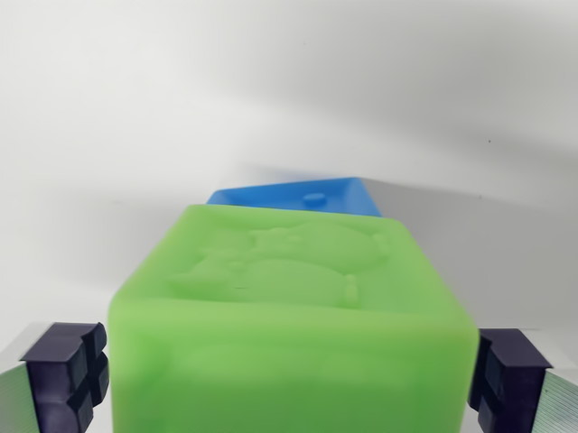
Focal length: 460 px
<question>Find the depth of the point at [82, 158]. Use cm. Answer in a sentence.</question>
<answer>The estimated depth of the point at [82, 158] from the camera is 16.5cm.</answer>
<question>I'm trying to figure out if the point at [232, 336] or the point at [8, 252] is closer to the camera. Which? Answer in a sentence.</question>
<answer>Of the point at [232, 336] and the point at [8, 252], the shallower in depth is the point at [232, 336].</answer>
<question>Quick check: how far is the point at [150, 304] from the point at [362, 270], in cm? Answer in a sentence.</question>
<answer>The real-world distance between the point at [150, 304] and the point at [362, 270] is approximately 3.8cm.</answer>
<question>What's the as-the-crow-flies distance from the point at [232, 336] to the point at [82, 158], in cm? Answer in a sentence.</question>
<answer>The direct distance between the point at [232, 336] and the point at [82, 158] works out to 12.4cm.</answer>
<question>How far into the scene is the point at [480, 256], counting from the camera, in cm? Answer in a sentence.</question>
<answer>Measured from the camera, the point at [480, 256] is 17.3cm away.</answer>
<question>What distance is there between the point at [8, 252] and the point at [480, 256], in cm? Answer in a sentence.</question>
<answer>The point at [8, 252] and the point at [480, 256] sit about 17.9cm from each other.</answer>
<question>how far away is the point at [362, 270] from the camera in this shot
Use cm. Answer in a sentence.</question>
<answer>The point at [362, 270] is at a depth of 8.5cm.</answer>
